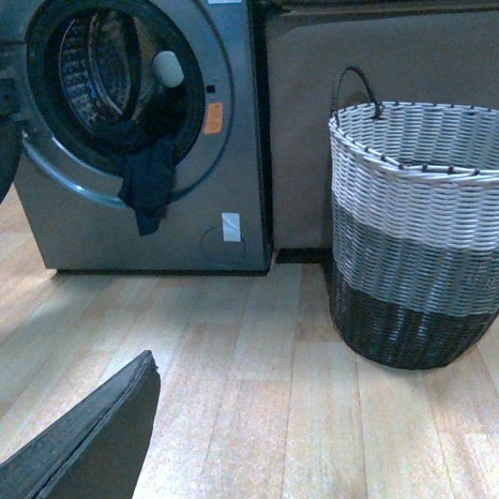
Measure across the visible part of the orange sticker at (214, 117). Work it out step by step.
Actual size ≈ 6.2 cm
Opposite edges: (212, 133), (217, 103)
Apparent size = √((217 - 212)² + (133 - 103)²) = 30 px
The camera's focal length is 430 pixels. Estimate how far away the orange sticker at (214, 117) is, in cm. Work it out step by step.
Distance from the camera = focal length × actual size / apparent size = 430 × 6.2 / 30 = 88.9 cm
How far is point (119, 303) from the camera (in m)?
1.04
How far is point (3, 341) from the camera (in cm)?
93.0
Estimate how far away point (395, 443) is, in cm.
69.6
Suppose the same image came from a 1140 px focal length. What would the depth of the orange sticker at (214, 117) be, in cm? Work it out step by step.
Distance from the camera = focal length × actual size / apparent size = 1140 × 6.2 / 30 = 235.6 cm
